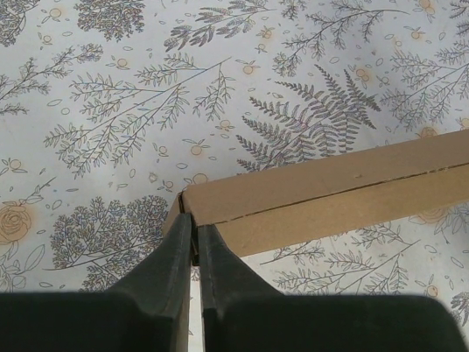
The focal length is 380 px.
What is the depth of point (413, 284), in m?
0.298
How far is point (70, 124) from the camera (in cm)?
29.3
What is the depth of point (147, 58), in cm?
31.6
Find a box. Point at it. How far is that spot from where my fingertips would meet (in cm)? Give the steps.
Where the fingertips would meet: at (197, 225), depth ≈ 14.9 cm
Box: at (276, 207), depth ≈ 15.2 cm
Forward = object depth - fingertip depth = 15.2 - 14.9 = 0.3 cm
Right of the fingertips ≈ 3.2 cm
Down from the fingertips ≈ -0.6 cm
Total distance = sqrt(forward^2 + right^2 + down^2) = sqrt(0.3^2 + 3.2^2 + (-0.6)^2) = 3.3 cm
